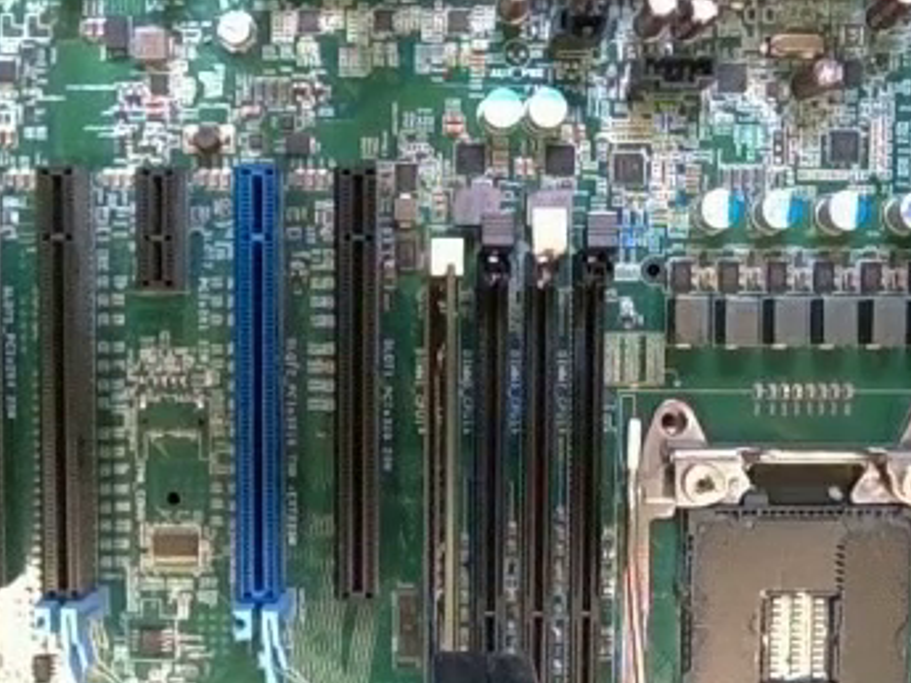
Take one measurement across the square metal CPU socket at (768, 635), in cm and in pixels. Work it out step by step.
True size ≈ 4.8 cm
Edges: (690, 634), (910, 639)
Apparent size = sqrt((910 - 690)^2 + (639 - 634)^2) = 220 px
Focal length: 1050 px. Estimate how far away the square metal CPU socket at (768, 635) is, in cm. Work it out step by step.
Depth = focal length * true size / apparent size = 1050 * 4.8 / 220 = 22.9 cm
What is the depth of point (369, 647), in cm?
22.4
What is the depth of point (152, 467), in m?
0.222
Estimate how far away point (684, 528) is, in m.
0.223
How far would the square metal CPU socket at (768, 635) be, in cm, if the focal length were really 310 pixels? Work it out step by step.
Depth = focal length * true size / apparent size = 310 * 4.8 / 220 = 6.8 cm
